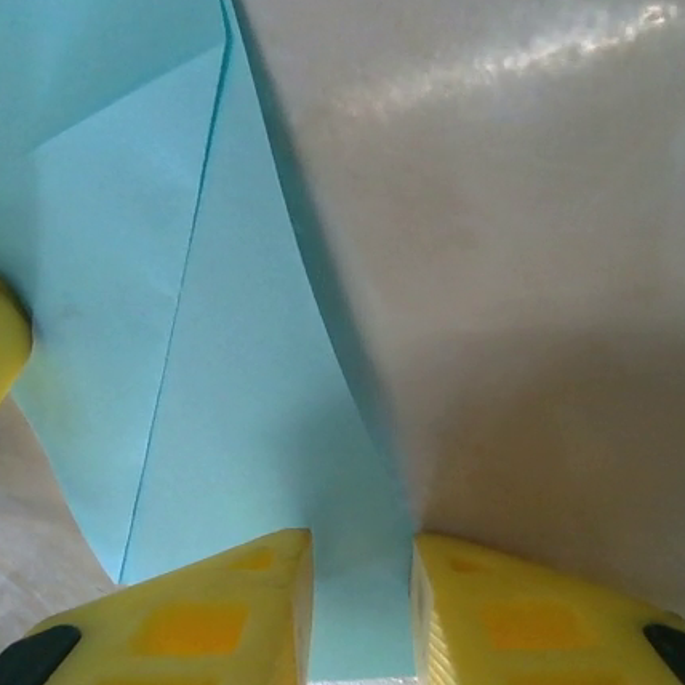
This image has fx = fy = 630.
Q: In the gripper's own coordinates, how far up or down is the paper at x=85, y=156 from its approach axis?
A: The gripper should go 5.5 centimetres up.
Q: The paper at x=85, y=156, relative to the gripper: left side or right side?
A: I'm going with left.
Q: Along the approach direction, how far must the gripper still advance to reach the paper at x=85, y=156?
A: Around 2.3 centimetres forward.
